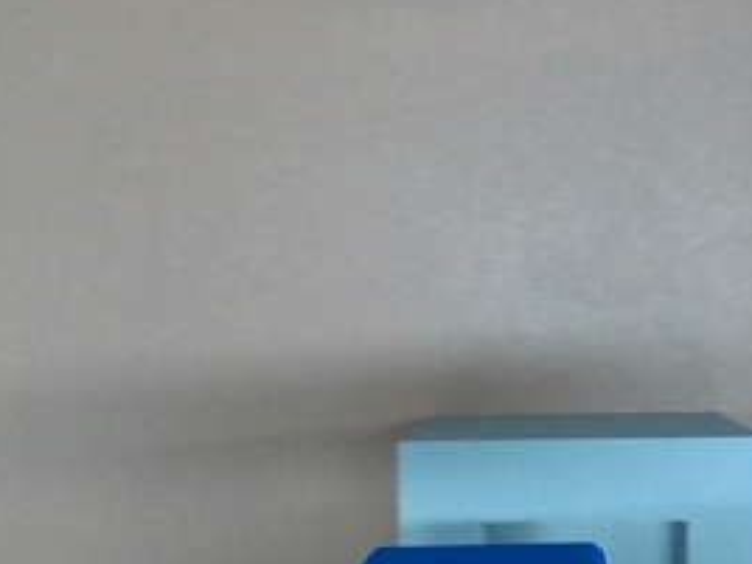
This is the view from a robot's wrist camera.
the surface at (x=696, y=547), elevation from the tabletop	7.9 cm
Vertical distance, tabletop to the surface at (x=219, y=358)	0.0 cm
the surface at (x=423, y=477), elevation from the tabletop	7.8 cm
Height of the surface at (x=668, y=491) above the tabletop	7.8 cm
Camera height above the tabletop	33.9 cm
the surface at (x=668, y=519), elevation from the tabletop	7.9 cm
